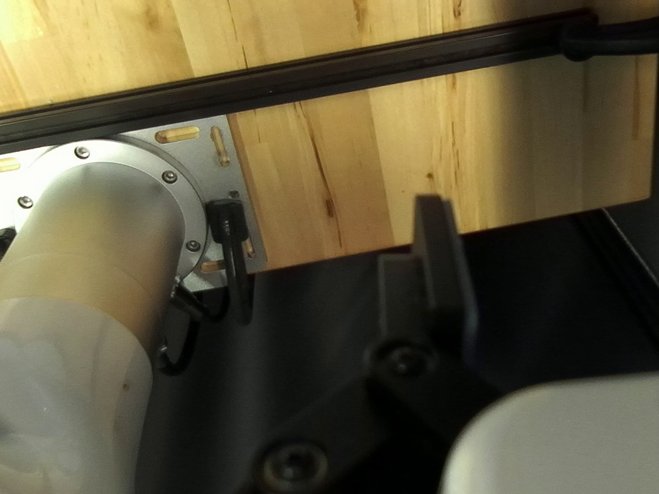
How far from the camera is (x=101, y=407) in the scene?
30.9cm

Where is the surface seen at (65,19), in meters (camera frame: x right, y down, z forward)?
(-0.156, -0.135, 0.427)

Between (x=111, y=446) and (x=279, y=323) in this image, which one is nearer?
(x=111, y=446)

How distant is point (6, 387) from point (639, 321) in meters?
0.588

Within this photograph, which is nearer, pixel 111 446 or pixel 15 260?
pixel 111 446

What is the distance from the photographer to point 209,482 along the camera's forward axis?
2.083 feet

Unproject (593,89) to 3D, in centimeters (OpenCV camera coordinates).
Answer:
(17.4, -10.4, 46.2)

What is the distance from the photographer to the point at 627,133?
0.481 m

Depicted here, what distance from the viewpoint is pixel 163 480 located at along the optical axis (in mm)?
647

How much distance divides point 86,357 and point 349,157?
22.7 cm

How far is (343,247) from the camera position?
520mm

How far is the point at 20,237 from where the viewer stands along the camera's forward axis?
407 mm

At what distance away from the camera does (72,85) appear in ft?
1.475

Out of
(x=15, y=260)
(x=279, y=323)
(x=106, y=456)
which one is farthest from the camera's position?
(x=279, y=323)

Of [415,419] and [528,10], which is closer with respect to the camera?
[415,419]

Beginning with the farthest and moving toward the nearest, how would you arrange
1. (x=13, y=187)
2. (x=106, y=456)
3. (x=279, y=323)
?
1. (x=279, y=323)
2. (x=13, y=187)
3. (x=106, y=456)

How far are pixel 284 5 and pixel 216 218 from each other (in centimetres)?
15.1

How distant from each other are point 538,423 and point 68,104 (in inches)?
17.21

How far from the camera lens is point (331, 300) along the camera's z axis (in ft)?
2.449

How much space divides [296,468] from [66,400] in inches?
9.52

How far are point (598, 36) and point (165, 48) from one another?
0.846ft

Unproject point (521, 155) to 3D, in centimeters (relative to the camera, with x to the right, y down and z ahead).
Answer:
(13.2, -6.3, 48.5)

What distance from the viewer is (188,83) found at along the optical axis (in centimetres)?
45.1
